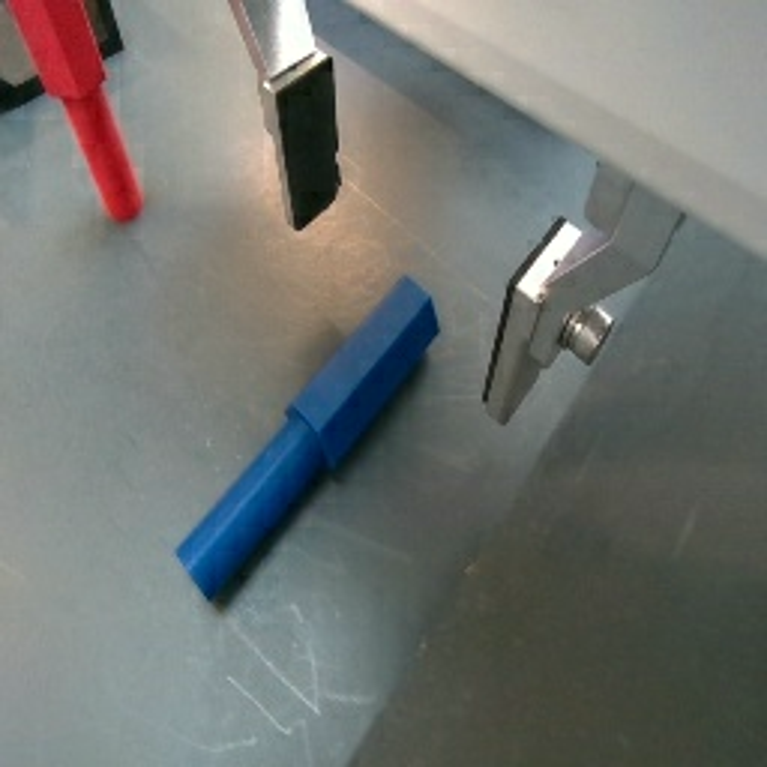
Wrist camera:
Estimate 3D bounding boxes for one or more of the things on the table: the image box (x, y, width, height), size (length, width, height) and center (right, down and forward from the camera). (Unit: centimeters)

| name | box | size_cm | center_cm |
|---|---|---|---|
| blue plastic peg | [177, 279, 263, 320] | [9.7, 1.8, 2.0] | [-1.9, 1.2, 14.9] |

